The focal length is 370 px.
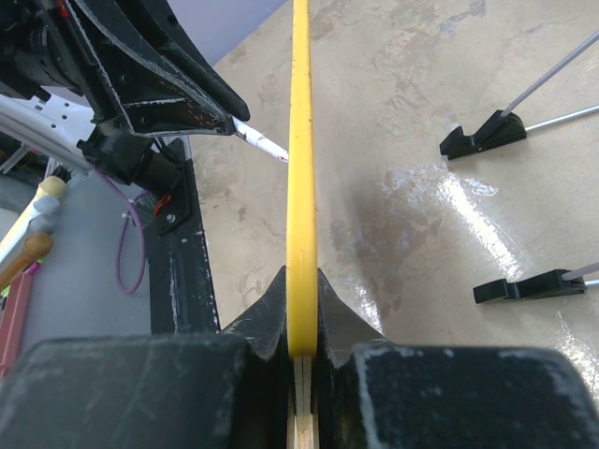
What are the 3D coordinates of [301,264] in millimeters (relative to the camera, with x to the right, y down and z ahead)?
(-1, 7, 80)

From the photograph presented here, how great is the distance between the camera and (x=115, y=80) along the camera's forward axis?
9.28 inches

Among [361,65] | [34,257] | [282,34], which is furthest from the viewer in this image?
[34,257]

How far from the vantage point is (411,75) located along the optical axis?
446 mm

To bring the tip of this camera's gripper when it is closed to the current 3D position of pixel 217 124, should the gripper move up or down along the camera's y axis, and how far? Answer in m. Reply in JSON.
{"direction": "up", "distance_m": 0.087}

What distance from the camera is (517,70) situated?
37.3cm

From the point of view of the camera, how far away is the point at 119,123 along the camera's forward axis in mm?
260

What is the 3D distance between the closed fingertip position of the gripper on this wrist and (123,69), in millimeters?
192

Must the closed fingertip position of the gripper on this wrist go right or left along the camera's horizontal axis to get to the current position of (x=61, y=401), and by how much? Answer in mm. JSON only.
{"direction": "left", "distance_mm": 20}

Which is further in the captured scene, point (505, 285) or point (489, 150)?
point (489, 150)

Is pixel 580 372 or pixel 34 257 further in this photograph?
pixel 34 257

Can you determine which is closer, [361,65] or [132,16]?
[132,16]

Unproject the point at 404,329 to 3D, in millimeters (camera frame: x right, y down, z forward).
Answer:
(87, 89, 328)

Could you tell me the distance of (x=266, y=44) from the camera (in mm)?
662

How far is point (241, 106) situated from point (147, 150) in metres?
0.368

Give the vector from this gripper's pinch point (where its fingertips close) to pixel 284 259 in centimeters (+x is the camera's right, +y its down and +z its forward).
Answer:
(-2.6, 1.7, 28.6)

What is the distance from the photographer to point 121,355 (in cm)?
3.4

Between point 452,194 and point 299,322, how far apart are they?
317 millimetres

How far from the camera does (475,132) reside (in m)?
0.369

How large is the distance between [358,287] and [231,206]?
243 mm

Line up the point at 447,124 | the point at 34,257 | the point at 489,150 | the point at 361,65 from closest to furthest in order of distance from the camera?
the point at 489,150 → the point at 447,124 → the point at 361,65 → the point at 34,257

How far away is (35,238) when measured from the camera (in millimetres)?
750

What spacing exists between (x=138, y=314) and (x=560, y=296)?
512 millimetres

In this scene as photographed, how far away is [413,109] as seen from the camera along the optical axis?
1.389 ft

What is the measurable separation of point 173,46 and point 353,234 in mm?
245

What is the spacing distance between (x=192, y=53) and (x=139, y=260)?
0.428 metres

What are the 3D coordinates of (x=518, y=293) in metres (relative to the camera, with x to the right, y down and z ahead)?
(0.158, 0.047, 0.272)
